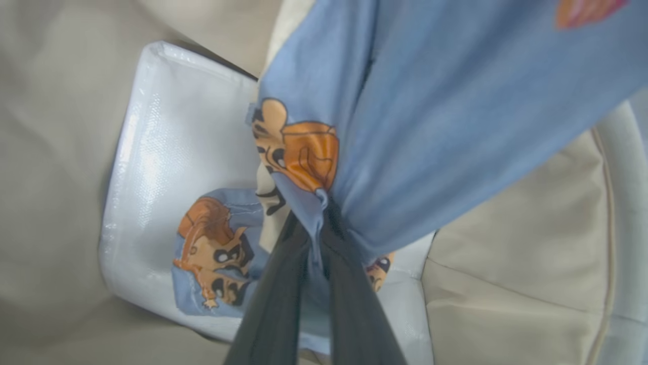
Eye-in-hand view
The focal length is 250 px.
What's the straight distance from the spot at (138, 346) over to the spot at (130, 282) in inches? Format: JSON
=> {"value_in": 1.6}
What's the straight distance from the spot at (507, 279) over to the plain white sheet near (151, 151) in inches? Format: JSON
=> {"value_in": 9.8}
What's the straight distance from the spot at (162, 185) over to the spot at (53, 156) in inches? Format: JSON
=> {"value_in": 2.3}
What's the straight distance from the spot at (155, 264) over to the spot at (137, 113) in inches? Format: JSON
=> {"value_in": 4.1}
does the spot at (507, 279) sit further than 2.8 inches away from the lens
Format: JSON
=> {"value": true}
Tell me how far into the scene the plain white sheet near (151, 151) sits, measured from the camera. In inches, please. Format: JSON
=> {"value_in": 6.7}
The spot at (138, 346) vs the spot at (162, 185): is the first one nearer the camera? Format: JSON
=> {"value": true}
